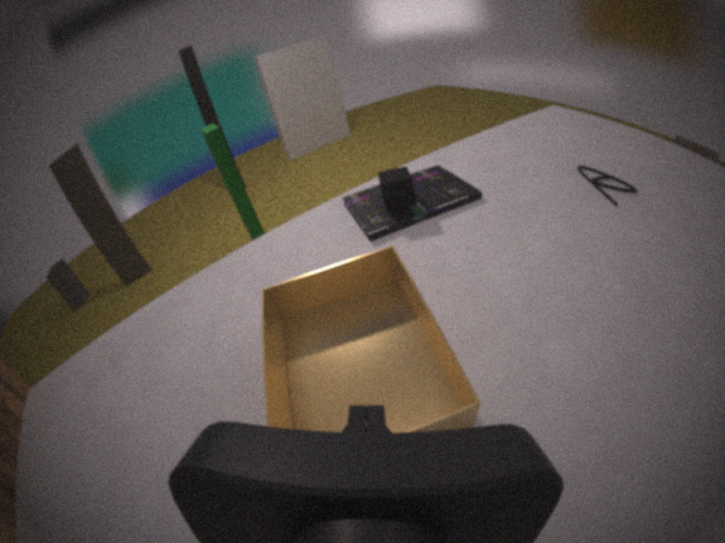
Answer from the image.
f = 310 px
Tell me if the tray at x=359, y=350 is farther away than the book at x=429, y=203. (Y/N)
N
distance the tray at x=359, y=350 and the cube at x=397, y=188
0.214 m
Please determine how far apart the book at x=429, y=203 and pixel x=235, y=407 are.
0.329 m
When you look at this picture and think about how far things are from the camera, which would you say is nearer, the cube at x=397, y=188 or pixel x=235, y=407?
pixel x=235, y=407
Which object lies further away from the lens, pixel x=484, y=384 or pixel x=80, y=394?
pixel x=80, y=394
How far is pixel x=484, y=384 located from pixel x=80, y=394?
0.495 m
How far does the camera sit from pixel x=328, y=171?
2.698 m
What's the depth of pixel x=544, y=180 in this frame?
0.399 m
